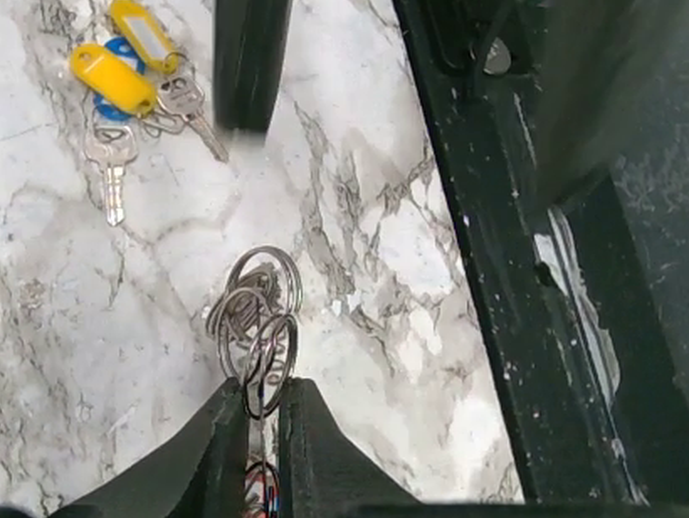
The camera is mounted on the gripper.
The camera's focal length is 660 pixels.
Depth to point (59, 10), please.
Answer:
around 13.3 in
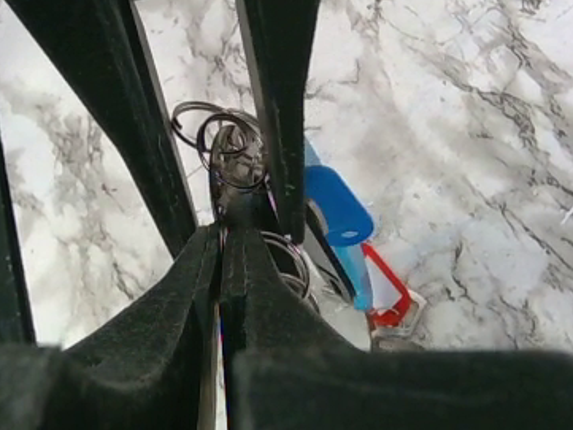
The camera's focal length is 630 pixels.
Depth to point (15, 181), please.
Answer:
around 17.7 in
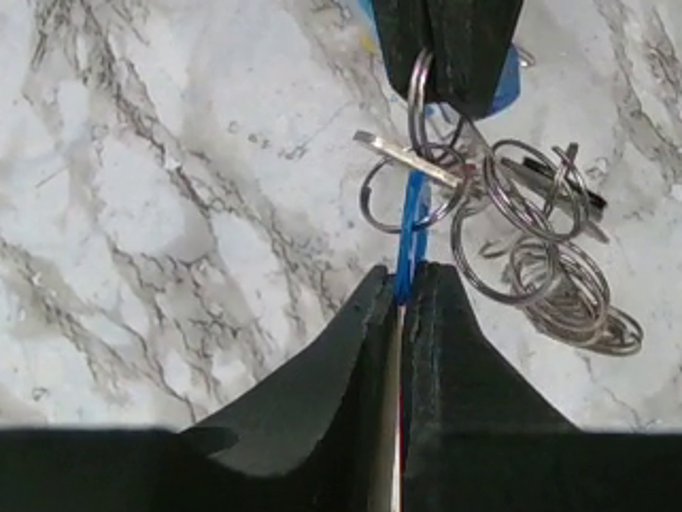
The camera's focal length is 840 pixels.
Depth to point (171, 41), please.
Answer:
around 17.5 in
